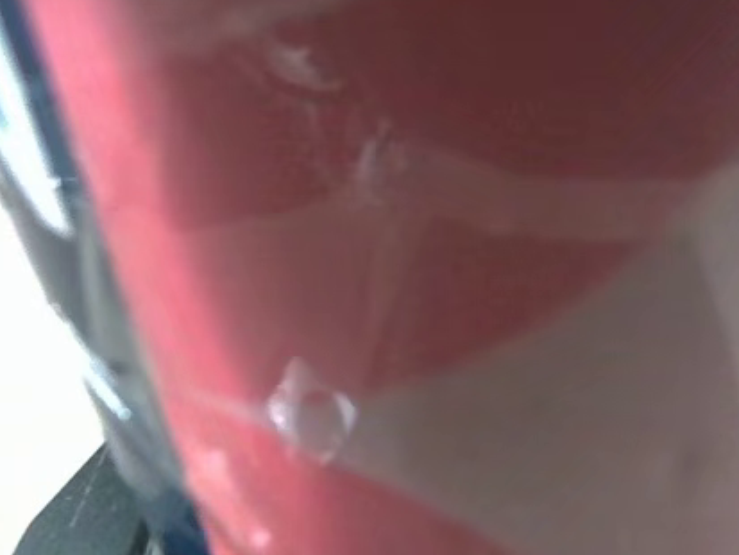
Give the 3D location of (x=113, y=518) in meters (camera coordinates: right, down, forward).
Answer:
(-0.024, 0.023, 0.065)

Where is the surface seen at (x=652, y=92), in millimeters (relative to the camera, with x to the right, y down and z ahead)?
(26, -17, 63)

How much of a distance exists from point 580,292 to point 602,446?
0.014m

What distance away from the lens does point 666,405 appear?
6.3 centimetres

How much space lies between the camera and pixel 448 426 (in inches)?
2.33

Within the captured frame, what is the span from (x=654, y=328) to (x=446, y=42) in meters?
0.033

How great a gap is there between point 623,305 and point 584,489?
1.7 cm

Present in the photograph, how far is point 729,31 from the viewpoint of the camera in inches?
2.38

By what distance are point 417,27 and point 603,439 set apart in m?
0.041

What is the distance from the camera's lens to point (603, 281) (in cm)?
6.4

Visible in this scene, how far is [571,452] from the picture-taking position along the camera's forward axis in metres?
0.060

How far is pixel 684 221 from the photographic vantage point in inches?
2.60

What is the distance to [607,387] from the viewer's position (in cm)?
6.2

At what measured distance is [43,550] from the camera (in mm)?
62

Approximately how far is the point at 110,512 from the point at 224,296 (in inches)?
0.96

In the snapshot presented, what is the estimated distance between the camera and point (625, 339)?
0.208ft

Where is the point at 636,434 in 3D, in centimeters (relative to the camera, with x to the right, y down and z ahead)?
(2.4, 1.4, 6.2)
